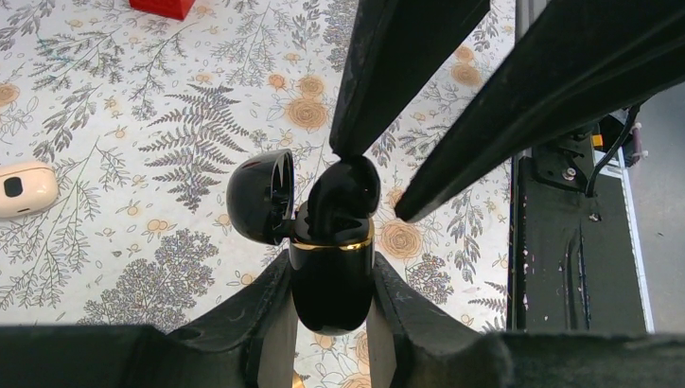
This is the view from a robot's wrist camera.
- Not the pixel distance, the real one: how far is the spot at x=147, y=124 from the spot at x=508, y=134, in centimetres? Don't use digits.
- forty-one centimetres
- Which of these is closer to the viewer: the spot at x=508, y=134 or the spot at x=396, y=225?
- the spot at x=508, y=134
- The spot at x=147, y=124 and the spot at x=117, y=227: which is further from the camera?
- the spot at x=147, y=124
